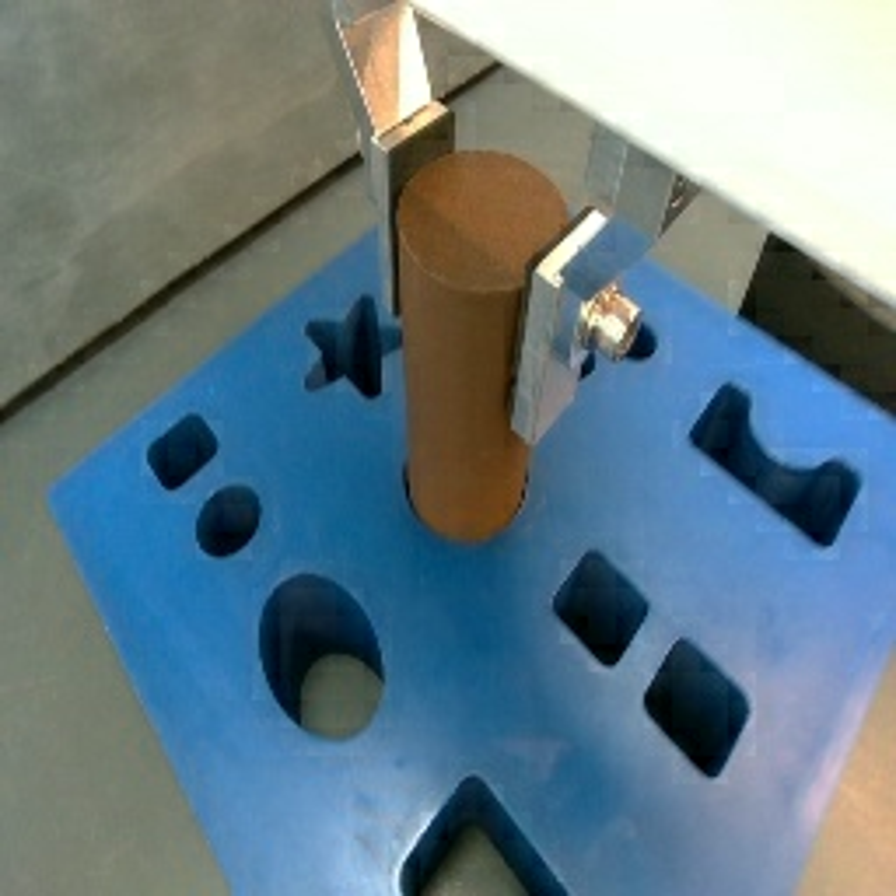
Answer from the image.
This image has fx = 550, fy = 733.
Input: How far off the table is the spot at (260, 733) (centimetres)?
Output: 5.0
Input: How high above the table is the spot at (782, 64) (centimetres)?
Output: 17.3
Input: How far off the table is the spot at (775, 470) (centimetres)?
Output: 4.5
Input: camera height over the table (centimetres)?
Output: 20.5
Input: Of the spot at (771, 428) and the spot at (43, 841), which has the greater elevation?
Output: spot at (771, 428)
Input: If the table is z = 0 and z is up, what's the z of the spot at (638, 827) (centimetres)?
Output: 5.1
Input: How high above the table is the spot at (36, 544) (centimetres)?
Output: 0.0
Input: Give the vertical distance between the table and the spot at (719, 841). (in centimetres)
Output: 5.1
